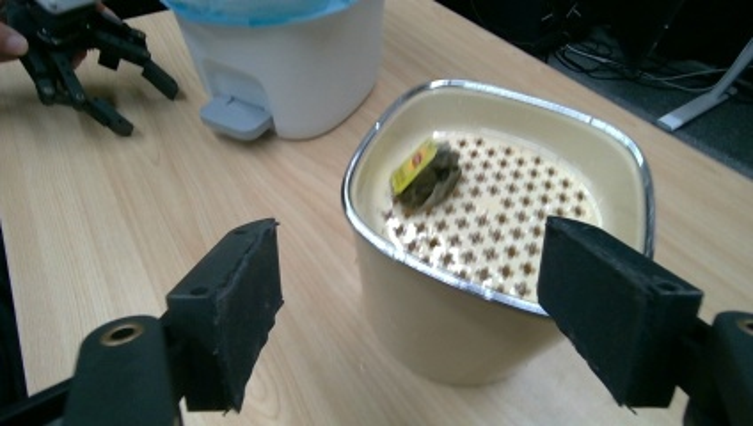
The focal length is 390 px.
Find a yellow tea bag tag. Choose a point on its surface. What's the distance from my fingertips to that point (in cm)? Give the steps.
Where the fingertips would meet: at (406, 235), depth ≈ 11.2 cm
Yellow tea bag tag: at (414, 164), depth ≈ 20.8 cm
Forward = object depth - fingertip depth = 20.8 - 11.2 = 9.6 cm
Right of the fingertips ≈ 1.2 cm
Down from the fingertips ≈ -3.3 cm
Distance = √(forward² + right² + down²) = √(9.6² + 1.2² + (-3.3)²) = 10.2 cm
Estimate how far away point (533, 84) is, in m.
0.477
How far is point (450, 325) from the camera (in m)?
0.184
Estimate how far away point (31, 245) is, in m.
0.304
